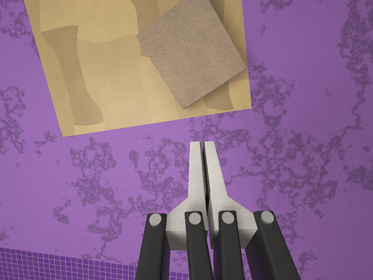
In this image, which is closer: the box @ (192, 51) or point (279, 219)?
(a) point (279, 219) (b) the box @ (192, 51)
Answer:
b
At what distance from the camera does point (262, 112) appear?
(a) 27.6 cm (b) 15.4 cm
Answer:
a
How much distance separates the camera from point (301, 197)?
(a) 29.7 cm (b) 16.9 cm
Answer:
a
